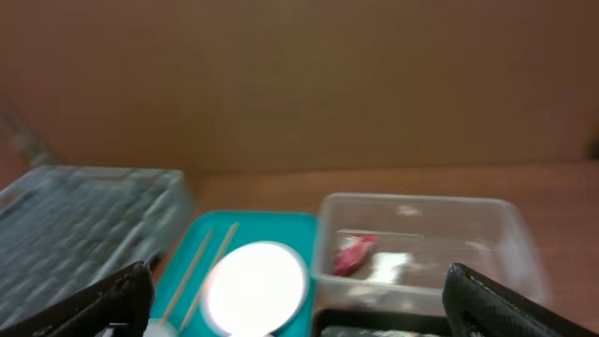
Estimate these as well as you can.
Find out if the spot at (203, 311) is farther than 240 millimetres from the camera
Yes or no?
Yes.
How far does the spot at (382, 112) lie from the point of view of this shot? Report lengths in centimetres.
67.7 centimetres.
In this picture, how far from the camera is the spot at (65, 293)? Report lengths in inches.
23.8 inches.
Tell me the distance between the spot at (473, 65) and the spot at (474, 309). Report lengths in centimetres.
63.6 centimetres.
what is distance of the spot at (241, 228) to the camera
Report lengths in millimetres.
689 millimetres.
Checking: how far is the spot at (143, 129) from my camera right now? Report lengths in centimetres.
78.8 centimetres.
